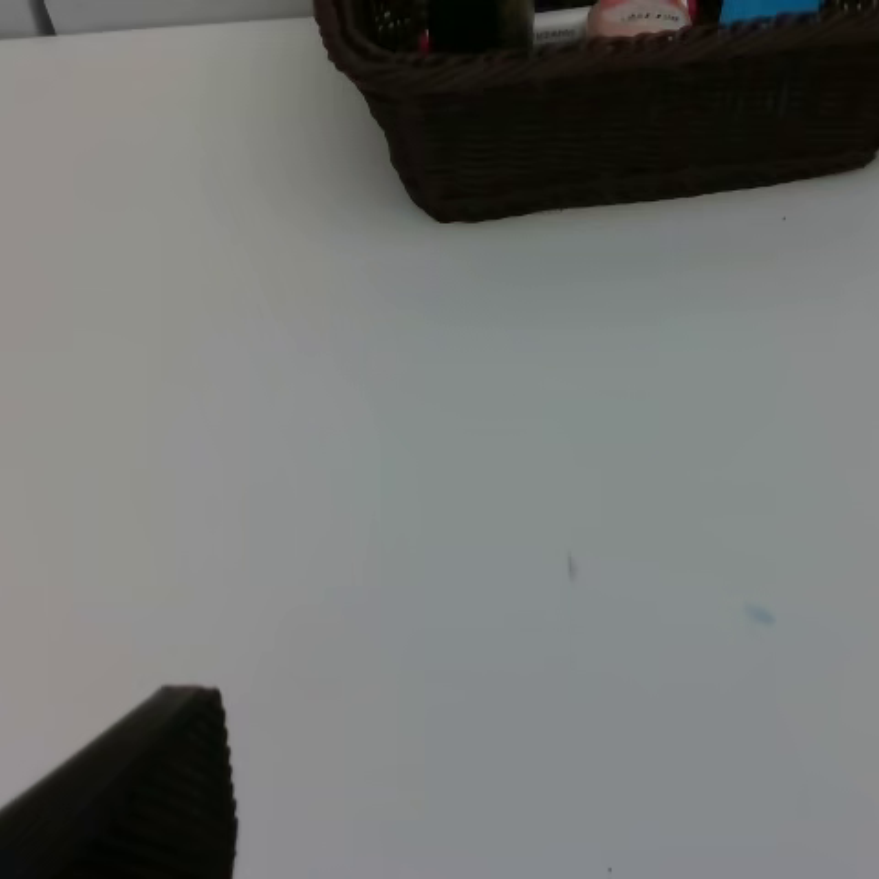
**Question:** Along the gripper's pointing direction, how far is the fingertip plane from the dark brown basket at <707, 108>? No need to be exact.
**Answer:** 40 centimeters along the approach axis.

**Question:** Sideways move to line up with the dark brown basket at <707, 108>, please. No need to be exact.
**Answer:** Maybe 7 centimeters to the right.

